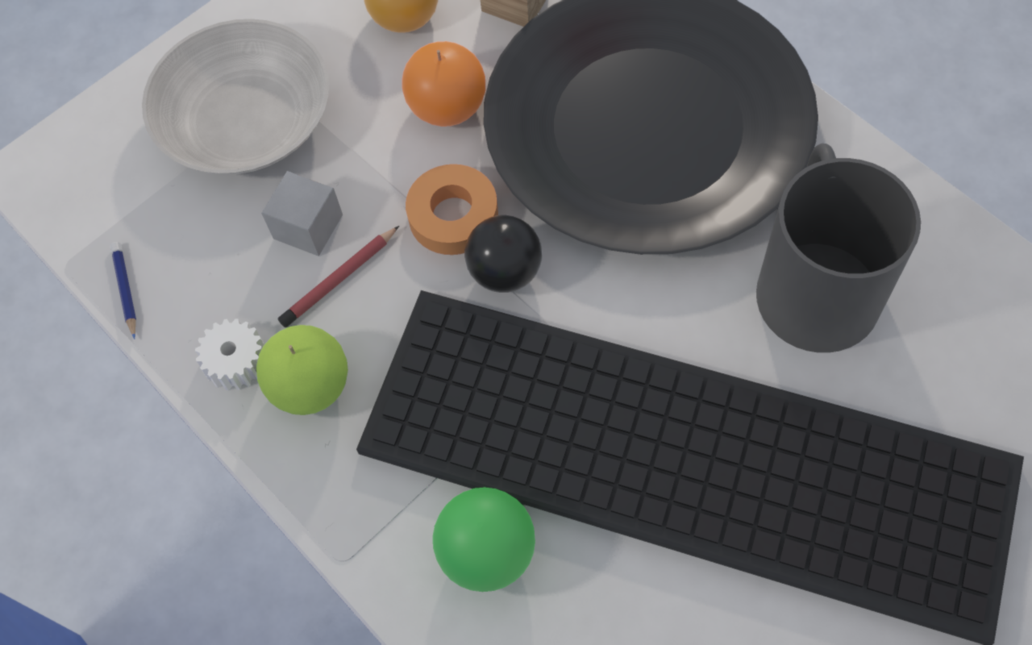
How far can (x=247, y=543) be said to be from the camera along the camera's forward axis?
1.738m

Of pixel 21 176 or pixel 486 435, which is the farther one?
pixel 21 176

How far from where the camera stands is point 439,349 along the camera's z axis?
2.817 feet

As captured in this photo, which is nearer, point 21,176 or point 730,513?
point 730,513

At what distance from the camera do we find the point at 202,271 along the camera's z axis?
916 mm

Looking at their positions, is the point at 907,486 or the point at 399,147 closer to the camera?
the point at 907,486

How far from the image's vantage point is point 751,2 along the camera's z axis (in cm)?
212.1

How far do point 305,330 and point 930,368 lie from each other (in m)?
0.440

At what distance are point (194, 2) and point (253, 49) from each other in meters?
1.304

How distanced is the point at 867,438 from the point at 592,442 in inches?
7.34

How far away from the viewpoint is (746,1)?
2123 millimetres

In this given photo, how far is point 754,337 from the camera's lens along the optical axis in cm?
87.1

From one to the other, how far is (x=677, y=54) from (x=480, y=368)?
32.1 centimetres

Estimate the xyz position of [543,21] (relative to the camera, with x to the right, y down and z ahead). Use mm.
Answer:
(22, -245, 978)

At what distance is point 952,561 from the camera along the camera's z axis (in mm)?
775

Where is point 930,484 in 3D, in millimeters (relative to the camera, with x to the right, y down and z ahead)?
(275, 107, 798)

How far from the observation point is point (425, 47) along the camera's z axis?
0.930 m
